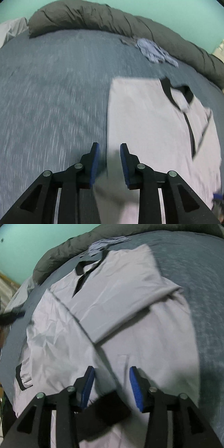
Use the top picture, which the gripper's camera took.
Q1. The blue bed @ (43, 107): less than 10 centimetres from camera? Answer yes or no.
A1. no

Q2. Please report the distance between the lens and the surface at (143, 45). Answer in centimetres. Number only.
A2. 48.1

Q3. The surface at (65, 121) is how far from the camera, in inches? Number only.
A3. 7.9

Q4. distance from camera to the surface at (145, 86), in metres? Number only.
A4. 0.297

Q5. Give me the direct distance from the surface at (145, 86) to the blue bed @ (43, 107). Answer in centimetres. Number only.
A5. 27.2

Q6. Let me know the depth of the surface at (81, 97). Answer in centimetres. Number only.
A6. 24.2

